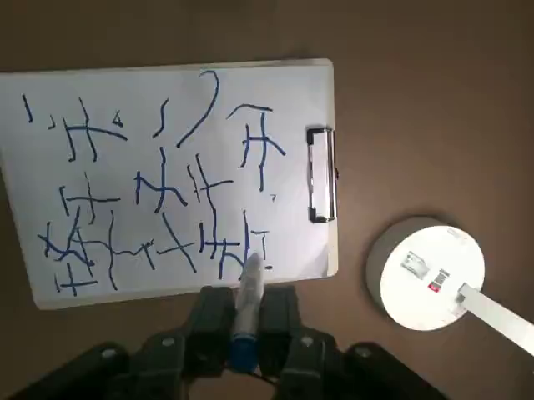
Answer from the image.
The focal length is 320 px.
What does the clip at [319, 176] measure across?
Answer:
1.2 in
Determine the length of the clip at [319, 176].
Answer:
3.8 in
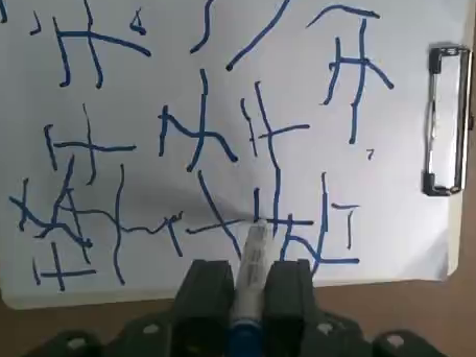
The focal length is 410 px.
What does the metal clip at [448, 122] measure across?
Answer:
1.2 in
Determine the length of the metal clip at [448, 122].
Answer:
3.8 in
